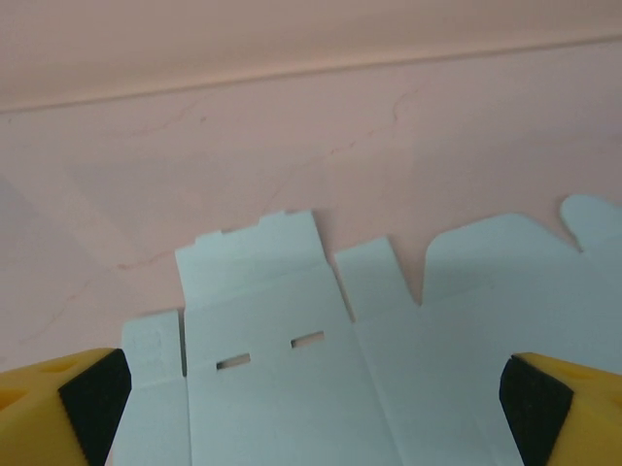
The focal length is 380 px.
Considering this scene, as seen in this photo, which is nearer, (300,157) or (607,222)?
(607,222)

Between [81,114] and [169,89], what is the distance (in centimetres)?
10.5

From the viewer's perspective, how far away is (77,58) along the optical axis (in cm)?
44.6

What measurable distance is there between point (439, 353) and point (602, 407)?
0.479ft

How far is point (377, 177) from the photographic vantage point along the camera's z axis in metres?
0.29

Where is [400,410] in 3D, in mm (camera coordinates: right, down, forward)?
(46, 90, 192)

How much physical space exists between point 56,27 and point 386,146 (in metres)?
0.39

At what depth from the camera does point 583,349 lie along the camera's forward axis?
19.3 centimetres

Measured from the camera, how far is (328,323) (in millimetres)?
227

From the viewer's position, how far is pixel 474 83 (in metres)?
0.34

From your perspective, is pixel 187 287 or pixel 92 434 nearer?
pixel 92 434

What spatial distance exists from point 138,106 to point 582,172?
0.42 m

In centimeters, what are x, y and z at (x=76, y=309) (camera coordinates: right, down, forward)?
(-16.6, 5.4, 26.9)

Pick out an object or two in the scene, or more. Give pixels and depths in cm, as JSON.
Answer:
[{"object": "paper box", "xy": [262, 312], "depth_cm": 24.0}]

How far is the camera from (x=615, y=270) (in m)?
0.21

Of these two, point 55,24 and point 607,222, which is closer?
point 607,222

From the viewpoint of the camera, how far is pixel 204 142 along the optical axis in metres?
0.36

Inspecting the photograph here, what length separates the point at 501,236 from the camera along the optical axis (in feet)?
0.79
